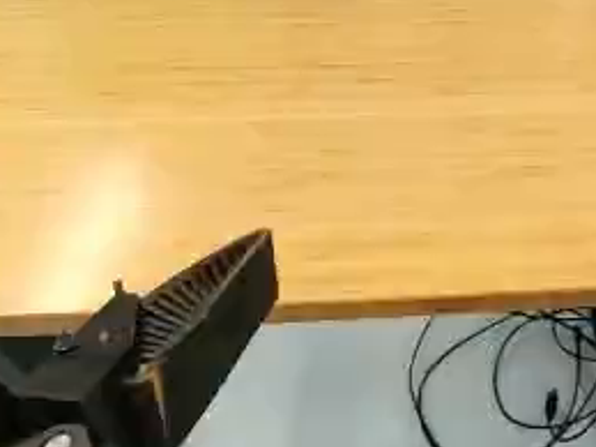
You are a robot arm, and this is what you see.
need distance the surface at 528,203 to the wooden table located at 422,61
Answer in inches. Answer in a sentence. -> As the crow flies, the surface at 528,203 to the wooden table located at 422,61 is 7.8 in.
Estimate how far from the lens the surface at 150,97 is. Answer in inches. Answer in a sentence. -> Relative to the camera, the surface at 150,97 sits at a depth of 20.9 in.
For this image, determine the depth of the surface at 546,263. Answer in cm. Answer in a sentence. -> The surface at 546,263 is at a depth of 33.7 cm.
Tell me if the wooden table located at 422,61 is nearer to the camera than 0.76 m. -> yep
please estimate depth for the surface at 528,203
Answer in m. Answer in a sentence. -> The surface at 528,203 lies at roughly 0.369 m from the camera.
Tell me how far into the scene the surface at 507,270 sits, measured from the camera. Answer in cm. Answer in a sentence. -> The distance between the lens and the surface at 507,270 is 34.1 cm.
